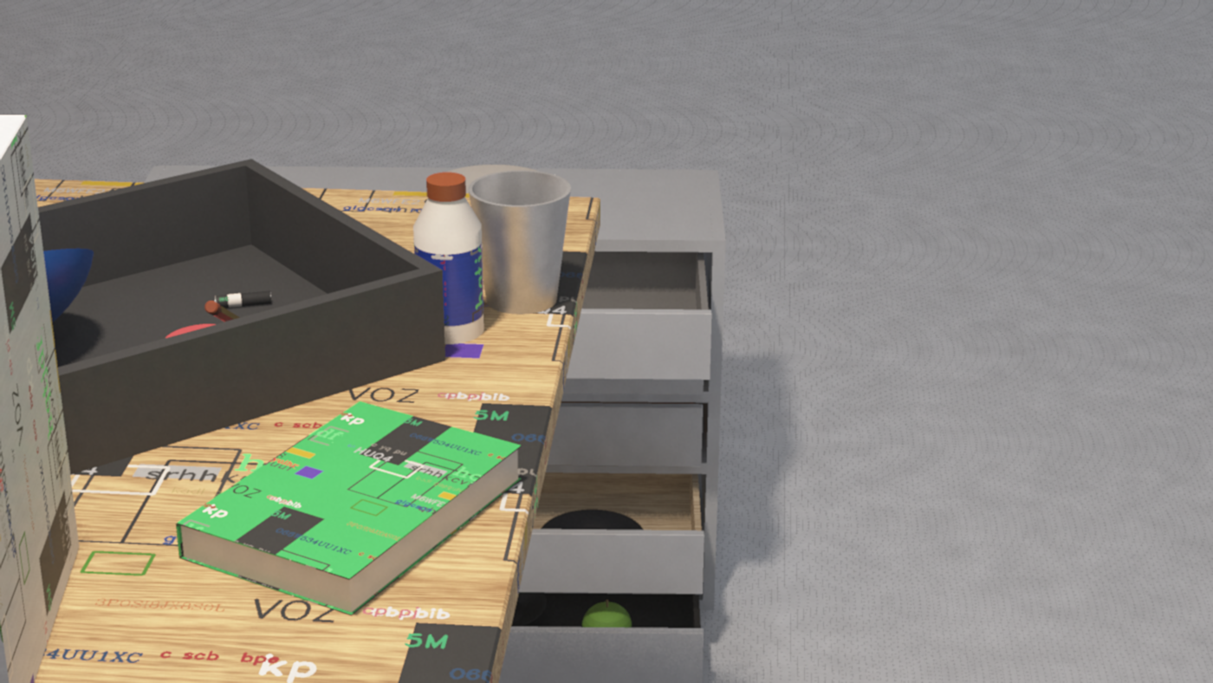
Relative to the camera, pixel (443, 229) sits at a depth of 1.54 metres.
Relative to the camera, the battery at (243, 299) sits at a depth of 1.62 metres.
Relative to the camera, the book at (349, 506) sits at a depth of 1.29 metres.
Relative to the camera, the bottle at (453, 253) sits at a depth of 1.54 metres.
